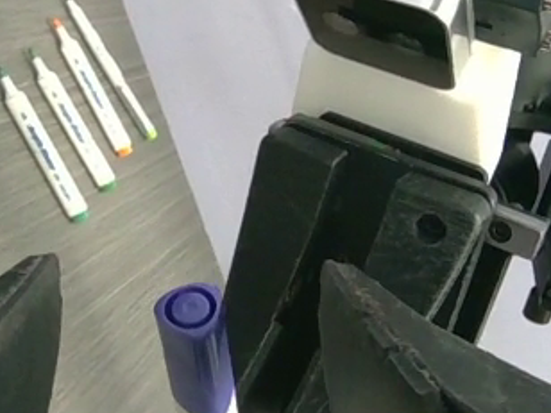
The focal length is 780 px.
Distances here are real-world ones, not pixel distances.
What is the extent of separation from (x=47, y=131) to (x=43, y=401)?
1.299 ft

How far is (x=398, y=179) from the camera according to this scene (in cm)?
19.6

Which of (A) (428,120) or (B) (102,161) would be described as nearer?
(A) (428,120)

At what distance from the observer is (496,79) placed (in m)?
0.201

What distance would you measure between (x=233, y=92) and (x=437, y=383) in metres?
0.598

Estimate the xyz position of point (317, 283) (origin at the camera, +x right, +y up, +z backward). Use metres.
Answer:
(0.011, -0.021, -0.212)

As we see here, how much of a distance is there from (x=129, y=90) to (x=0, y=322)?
514mm

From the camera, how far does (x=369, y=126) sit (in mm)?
216

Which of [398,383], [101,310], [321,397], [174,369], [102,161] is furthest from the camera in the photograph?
[102,161]

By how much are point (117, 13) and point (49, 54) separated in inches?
4.91

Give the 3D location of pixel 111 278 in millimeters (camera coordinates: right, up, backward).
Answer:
(-114, -49, -526)

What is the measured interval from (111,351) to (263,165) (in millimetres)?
331

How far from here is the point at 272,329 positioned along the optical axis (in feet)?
0.669

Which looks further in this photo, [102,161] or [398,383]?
[102,161]

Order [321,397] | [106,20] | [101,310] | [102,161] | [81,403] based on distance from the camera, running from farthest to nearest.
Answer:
[106,20]
[102,161]
[101,310]
[81,403]
[321,397]

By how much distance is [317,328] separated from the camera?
0.217 meters

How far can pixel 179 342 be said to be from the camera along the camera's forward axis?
13.5 centimetres

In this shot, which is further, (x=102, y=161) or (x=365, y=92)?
(x=102, y=161)

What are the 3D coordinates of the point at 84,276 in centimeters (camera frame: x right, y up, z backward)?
(-12.6, -4.6, -49.9)

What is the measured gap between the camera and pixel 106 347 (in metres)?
0.499

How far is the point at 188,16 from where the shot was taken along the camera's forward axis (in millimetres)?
662

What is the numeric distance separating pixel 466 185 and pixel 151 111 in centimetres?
47.7

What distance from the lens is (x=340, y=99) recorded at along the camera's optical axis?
0.711 ft
